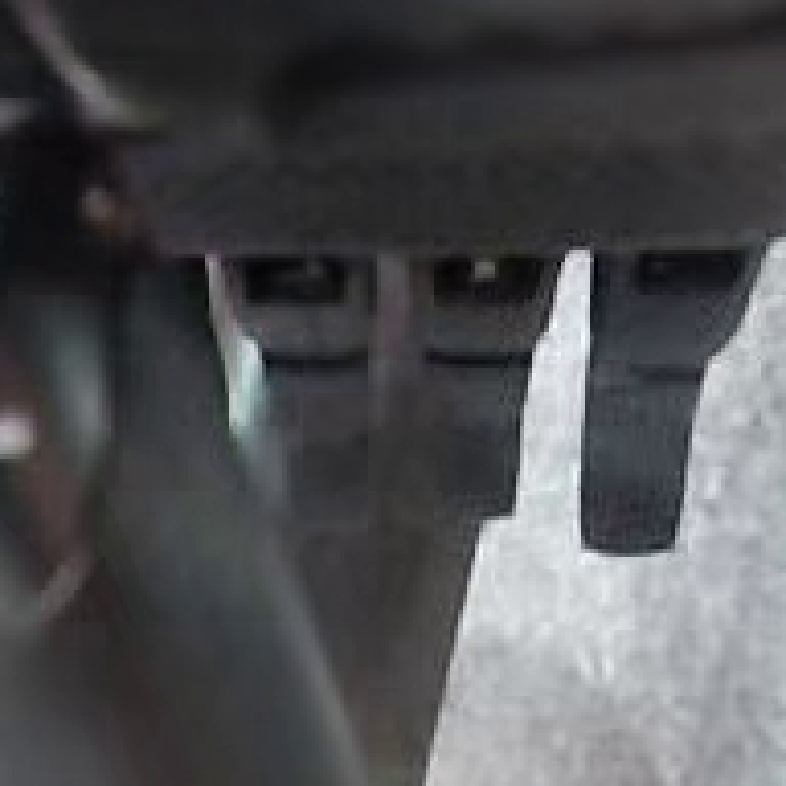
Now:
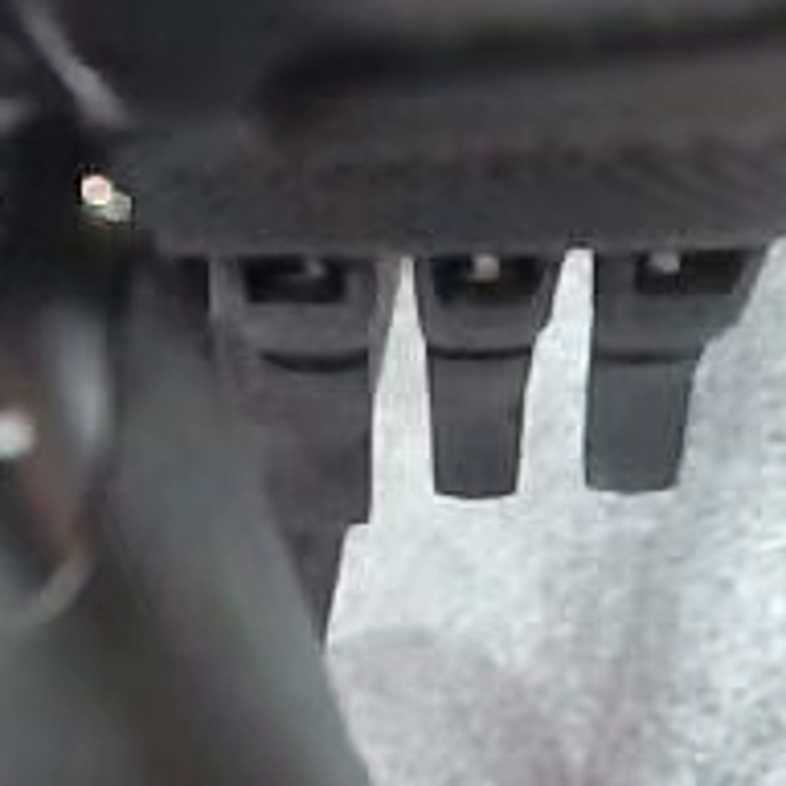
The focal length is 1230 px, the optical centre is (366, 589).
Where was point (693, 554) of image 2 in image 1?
out of view
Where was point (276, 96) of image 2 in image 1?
on the gripper
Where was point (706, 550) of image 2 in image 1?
out of view
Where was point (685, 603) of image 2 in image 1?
out of view
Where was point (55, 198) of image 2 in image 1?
on the gripper
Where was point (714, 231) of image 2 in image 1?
on the gripper
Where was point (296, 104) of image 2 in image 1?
on the gripper
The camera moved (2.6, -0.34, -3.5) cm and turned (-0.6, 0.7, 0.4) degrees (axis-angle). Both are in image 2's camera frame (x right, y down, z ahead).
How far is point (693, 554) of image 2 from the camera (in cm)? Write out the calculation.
In image 1: out of view, so can't triangulate
Estimated depth ≈ 49.2 cm
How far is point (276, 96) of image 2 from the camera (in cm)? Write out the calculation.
In image 1: it moves with the camera, so can't triangulate
Estimated depth ≈ 5.2 cm
